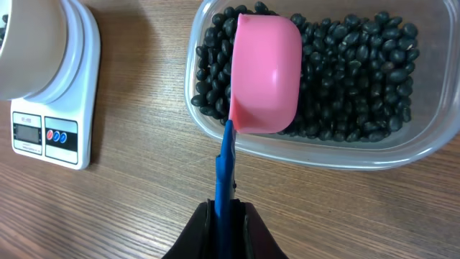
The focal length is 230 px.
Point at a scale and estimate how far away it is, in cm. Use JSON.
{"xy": [52, 114], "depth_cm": 30.1}
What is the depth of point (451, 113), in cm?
11.3
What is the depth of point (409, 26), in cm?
14.6
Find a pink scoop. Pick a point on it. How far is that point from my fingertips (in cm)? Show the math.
Where the fingertips would meet: pixel (227, 214), depth ≈ 9.5 cm
Pink scoop: pixel (267, 47), depth ≈ 12.4 cm
Ahead = object depth − fingertip depth = 12.4 − 9.5 = 2.9 cm
Right of the fingertips ≈ 2.2 cm
Down from the fingertips ≈ -7.8 cm
Straight-line distance = √(ahead² + right² + down²) = √(2.9² + 2.2² + (-7.8)²) = 8.6 cm
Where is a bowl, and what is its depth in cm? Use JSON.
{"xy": [424, 135], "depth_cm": 11.9}
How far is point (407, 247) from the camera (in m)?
0.17
